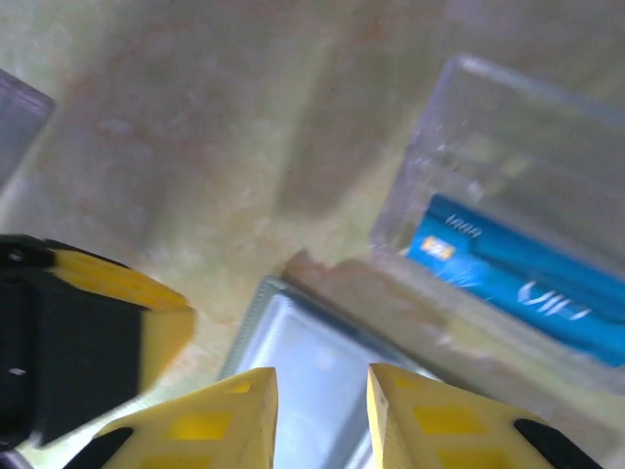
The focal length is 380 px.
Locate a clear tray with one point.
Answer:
(469,127)

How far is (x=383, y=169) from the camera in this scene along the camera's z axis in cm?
18.5

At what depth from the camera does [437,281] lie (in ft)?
0.583

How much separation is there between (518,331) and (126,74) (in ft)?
0.883

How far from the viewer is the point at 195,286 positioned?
229 millimetres

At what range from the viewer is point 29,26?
0.910ft

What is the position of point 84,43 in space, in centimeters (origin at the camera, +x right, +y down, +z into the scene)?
(-15.8, -13.1, 25.8)

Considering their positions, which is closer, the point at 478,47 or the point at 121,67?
the point at 478,47

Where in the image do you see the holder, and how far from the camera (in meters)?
(305, 342), 0.189 meters

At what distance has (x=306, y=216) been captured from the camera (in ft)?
0.660

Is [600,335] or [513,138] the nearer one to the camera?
[600,335]

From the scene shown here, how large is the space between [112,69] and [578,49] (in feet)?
0.858

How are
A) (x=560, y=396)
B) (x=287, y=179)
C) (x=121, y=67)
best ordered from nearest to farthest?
(x=560, y=396)
(x=287, y=179)
(x=121, y=67)

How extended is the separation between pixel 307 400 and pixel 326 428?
0.054 ft

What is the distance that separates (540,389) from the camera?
0.163 m

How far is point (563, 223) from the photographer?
0.517 feet

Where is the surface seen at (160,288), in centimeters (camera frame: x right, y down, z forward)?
(-7.5, 2.6, 18.5)

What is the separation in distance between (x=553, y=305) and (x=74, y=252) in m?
0.201

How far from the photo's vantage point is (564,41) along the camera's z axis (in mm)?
155
